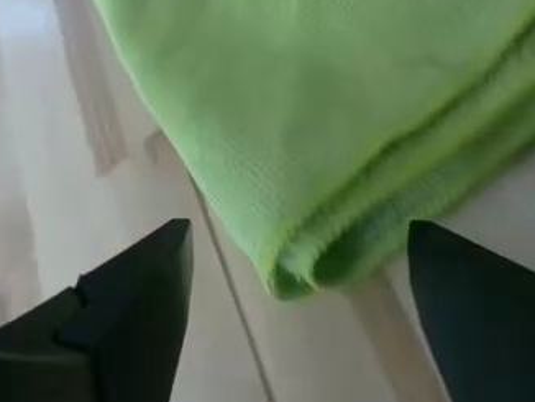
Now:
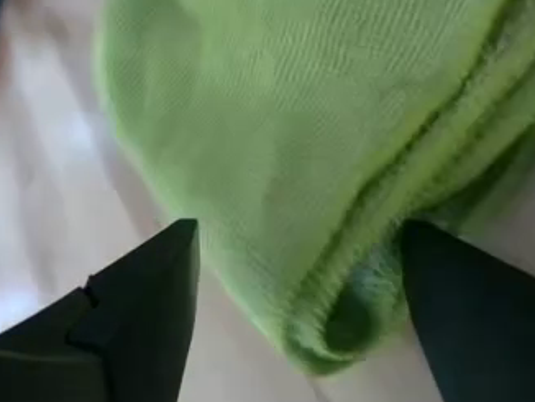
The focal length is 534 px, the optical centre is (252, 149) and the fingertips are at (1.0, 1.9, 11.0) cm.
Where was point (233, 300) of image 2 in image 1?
[217, 214]
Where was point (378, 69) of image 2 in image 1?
[407, 41]
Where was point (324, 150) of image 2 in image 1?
[346, 103]
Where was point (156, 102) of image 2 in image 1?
[162, 11]
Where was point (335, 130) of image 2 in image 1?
[357, 88]
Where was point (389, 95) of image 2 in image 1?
[415, 69]
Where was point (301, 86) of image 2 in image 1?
[324, 36]
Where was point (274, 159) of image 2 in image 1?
[293, 100]
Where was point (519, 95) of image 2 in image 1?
[532, 100]
